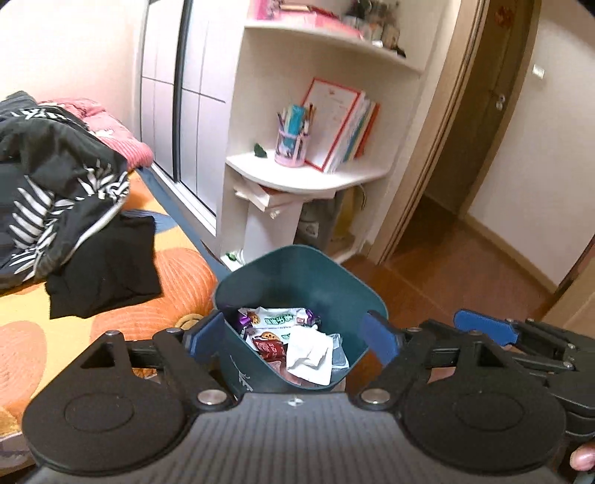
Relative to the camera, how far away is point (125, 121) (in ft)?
4.454

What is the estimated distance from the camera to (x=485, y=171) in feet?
5.220

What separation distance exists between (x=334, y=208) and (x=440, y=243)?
35.16 inches

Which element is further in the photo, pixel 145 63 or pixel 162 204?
pixel 145 63

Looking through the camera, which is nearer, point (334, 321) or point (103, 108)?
point (334, 321)

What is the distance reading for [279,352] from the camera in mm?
436

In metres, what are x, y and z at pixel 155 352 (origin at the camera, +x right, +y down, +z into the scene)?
(-0.049, 0.036, 0.084)

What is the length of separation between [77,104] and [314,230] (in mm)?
1235

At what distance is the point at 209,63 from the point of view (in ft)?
2.536

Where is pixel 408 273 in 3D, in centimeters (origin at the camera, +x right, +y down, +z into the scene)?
(53.5, 11.7, 122.8)

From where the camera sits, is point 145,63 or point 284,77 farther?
point 145,63

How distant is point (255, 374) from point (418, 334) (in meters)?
0.307

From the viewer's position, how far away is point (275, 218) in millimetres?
885

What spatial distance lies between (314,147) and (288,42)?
347 mm

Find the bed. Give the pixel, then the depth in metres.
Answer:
(133, 319), 0.376 metres

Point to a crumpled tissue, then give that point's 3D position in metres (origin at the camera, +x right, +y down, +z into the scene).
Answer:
(309, 354), at (0.025, 0.183, 0.457)

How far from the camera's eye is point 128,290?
390 mm

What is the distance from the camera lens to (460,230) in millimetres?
1707

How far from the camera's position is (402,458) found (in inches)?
1.50

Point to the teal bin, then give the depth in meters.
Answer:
(298, 283), 0.547 meters
